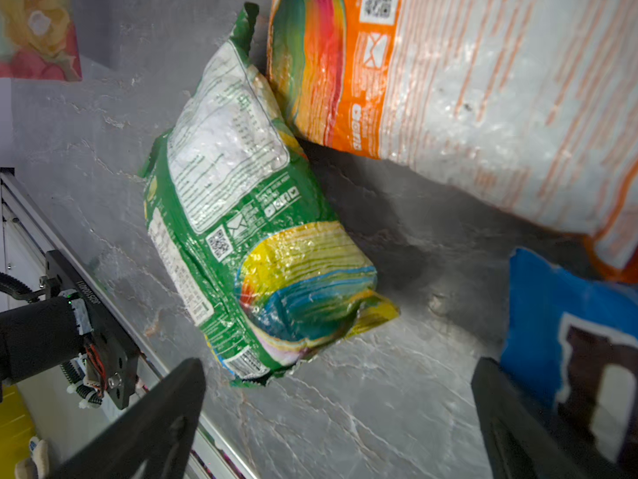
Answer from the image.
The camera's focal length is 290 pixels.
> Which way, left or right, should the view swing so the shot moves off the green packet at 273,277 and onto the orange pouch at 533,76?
right
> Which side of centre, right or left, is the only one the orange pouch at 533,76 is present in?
right
